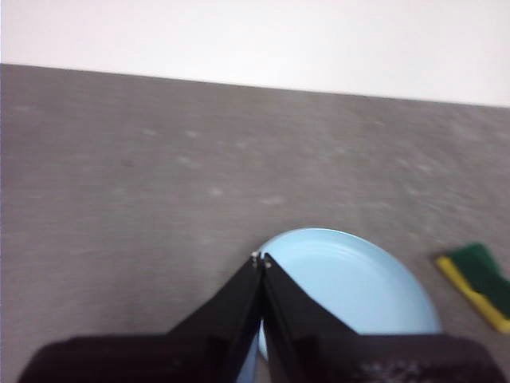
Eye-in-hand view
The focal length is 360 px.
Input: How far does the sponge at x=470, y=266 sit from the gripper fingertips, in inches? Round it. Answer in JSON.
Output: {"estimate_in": 16}
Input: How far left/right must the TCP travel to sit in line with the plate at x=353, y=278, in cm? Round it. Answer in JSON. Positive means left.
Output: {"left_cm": -11}
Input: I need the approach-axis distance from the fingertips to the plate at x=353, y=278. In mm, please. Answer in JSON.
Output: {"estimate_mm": 243}
